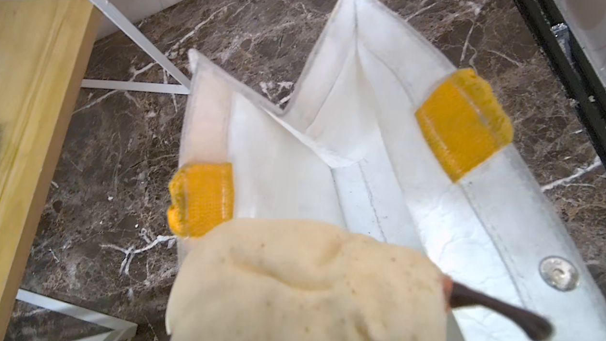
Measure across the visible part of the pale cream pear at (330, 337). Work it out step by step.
Real size: about 6.4 cm
Edges: (170, 337), (448, 337)
Size in the image = 448 - 170 = 278 px
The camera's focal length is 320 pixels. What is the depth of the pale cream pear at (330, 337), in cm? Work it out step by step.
Distance = focal length * real size / size in the image = 320 * 6.4 / 278 = 7.4 cm
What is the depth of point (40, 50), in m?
0.28
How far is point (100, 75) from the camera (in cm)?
47.8
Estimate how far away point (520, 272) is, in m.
0.14
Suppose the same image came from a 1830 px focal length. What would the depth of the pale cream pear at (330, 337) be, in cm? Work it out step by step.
Distance = focal length * real size / size in the image = 1830 * 6.4 / 278 = 42.1 cm
